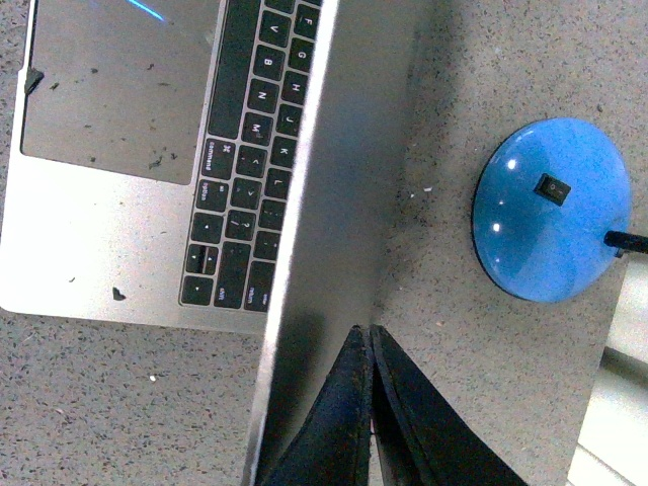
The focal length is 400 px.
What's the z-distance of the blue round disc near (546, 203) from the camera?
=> About 11.0 inches
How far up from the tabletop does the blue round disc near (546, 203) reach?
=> About 1.4 inches
